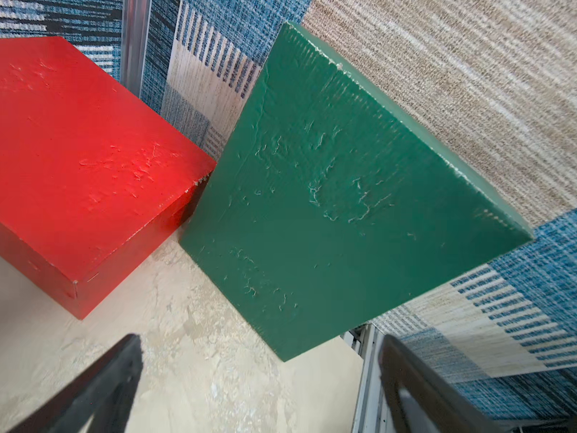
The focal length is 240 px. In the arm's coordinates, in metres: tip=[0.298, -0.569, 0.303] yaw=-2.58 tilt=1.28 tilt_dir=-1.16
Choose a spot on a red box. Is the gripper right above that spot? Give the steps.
Red box: at (61, 170)
Going straight down, the gripper lands at: (153, 423)
Gap right in the image ≈ -0.172 m
Gap up in the image ≈ 0.186 m
Image right, in the arm's axes = (cos(yaw), sin(yaw)) = (cos(-2.58), sin(-2.58)) = (-0.846, -0.533)
Image up, in the arm's axes = (-sin(yaw), cos(yaw)) = (0.533, -0.846)
Move = gap right · image right + gap up · image up = -0.172 · (-0.846, -0.533) + 0.186 · (0.533, -0.846) = (0.245, -0.066) m
Target = tip + move = (0.298, -0.569) + (0.245, -0.066) = (0.543, -0.635) m
Length of the move = √(0.245² + (-0.066)²) = 0.254 m
Lined up (within 0.02 m)? 0.254 ≥ 0.02, so no
